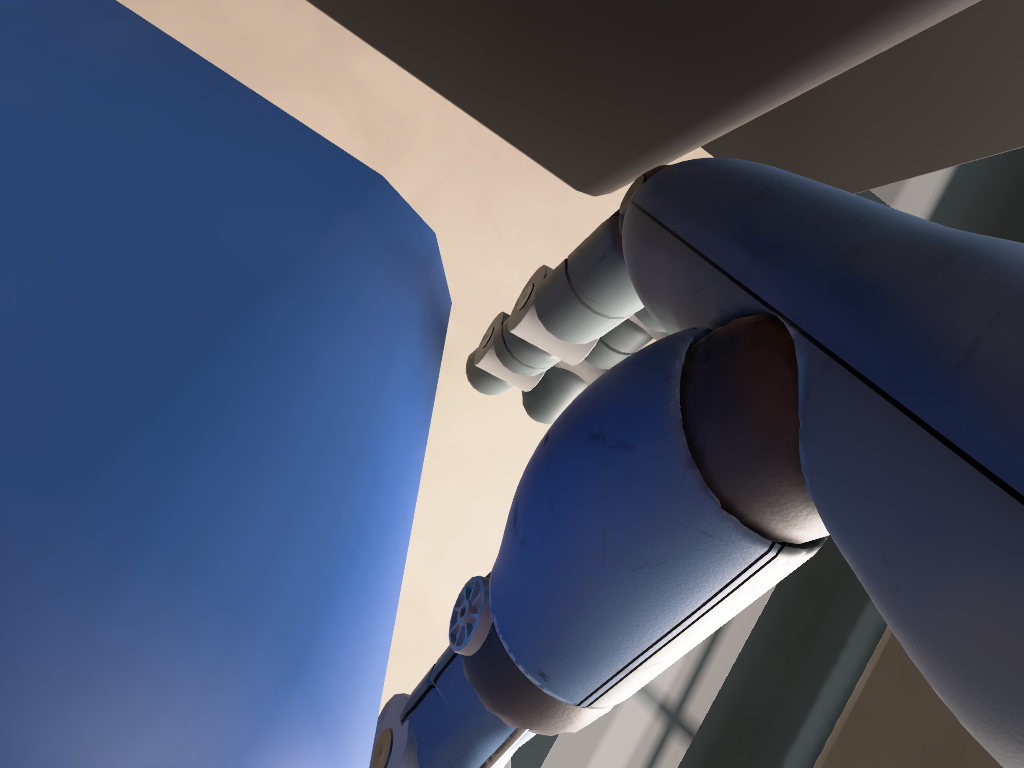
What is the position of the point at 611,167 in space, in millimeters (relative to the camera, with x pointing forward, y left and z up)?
(548, -74, 162)

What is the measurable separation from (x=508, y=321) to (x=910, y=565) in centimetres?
20.1

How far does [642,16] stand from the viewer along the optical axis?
1.198ft

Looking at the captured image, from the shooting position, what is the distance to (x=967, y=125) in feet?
1.389

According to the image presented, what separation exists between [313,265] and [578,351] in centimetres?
17.8

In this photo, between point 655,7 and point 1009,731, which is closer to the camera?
point 1009,731

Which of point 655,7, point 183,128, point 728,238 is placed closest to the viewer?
point 183,128

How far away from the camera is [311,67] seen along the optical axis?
1.654 metres

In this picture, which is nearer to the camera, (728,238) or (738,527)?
(738,527)

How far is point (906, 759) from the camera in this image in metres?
1.731

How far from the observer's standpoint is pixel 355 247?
0.104 m

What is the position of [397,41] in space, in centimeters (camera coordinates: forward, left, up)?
(54.7, 8.5, 25.6)

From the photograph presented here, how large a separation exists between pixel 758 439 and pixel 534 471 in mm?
45

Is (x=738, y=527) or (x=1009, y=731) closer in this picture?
(x=1009, y=731)

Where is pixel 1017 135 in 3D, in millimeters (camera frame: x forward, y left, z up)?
(410, -283, 139)

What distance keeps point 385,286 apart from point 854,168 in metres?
0.511

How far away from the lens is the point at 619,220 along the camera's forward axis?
203 millimetres

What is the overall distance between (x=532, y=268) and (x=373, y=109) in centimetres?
52.2

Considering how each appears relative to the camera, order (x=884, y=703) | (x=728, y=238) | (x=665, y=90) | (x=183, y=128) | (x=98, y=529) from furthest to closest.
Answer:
(x=884, y=703), (x=665, y=90), (x=728, y=238), (x=183, y=128), (x=98, y=529)

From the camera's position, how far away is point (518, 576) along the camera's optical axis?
0.141 meters

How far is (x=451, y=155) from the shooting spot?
1741 mm

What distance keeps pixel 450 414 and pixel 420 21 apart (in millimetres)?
1321

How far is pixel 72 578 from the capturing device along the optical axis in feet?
0.119
